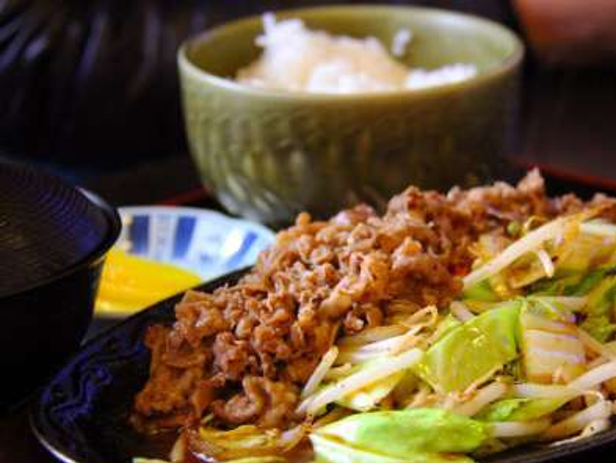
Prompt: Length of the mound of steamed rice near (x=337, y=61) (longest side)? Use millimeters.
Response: I'd put the mound of steamed rice near (x=337, y=61) at 100mm.

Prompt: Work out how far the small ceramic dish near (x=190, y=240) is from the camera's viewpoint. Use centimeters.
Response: It's about 61.8cm away.

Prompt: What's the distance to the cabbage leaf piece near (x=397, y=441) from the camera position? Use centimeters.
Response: I'd say 45.8cm.

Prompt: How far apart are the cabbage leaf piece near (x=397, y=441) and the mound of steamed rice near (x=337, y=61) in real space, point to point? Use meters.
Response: Roughly 0.251m in a straight line.

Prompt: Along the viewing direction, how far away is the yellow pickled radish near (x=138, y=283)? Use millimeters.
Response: The depth is 580mm.

